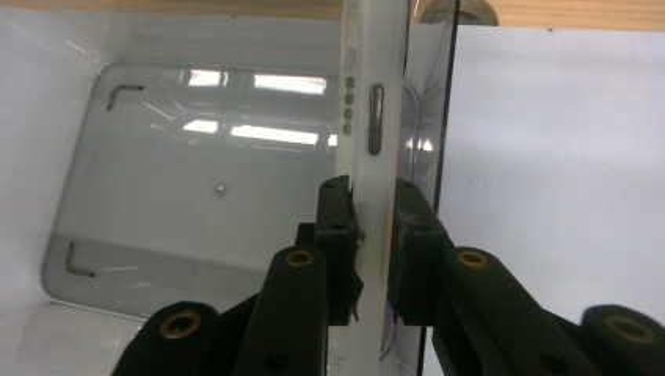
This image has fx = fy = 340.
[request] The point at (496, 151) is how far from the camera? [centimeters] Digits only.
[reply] 19.3
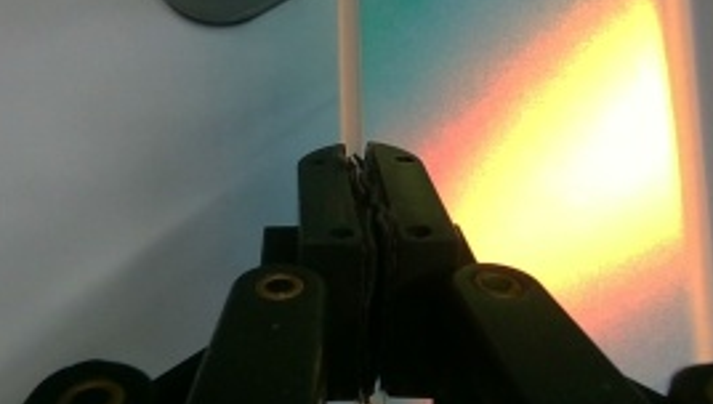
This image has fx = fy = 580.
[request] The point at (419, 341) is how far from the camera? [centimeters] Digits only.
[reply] 7.8
